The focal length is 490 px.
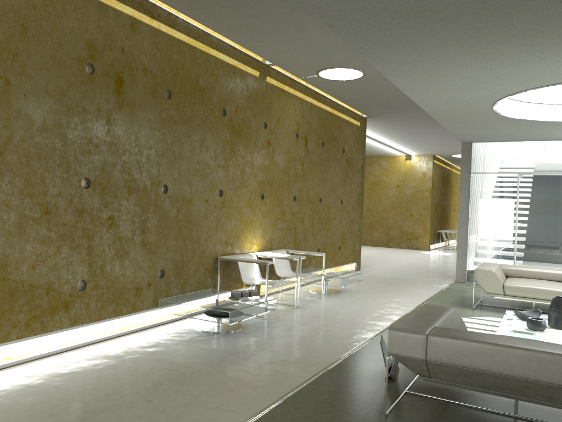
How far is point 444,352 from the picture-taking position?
294cm

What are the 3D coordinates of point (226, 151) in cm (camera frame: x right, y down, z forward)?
(-68, -74, 610)

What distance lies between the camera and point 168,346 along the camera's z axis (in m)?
4.43

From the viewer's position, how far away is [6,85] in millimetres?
3618

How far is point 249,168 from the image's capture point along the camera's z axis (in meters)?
6.58

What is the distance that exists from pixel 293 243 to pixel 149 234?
325 centimetres

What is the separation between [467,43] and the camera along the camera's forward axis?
3.95m

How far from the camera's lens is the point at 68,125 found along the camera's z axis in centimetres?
410

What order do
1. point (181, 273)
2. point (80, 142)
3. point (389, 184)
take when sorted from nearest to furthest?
point (80, 142)
point (181, 273)
point (389, 184)

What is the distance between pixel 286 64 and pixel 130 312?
3.96 meters

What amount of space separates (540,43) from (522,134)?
478cm

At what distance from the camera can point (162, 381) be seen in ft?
11.7

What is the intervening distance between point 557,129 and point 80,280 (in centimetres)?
724

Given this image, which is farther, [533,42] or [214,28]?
[214,28]

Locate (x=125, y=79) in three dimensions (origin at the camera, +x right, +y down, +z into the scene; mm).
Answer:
(-1476, -1247, 4616)

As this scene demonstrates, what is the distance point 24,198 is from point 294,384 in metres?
2.52

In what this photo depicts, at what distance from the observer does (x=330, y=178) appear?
898cm

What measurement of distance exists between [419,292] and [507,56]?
15.3ft

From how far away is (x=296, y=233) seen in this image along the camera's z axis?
787 cm

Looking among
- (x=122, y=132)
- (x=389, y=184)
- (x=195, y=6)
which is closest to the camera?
(x=122, y=132)

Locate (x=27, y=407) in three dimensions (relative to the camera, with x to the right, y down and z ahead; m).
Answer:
(-1.58, 1.23, 3.03)

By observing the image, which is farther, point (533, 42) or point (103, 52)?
point (103, 52)

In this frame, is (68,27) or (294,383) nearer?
(294,383)
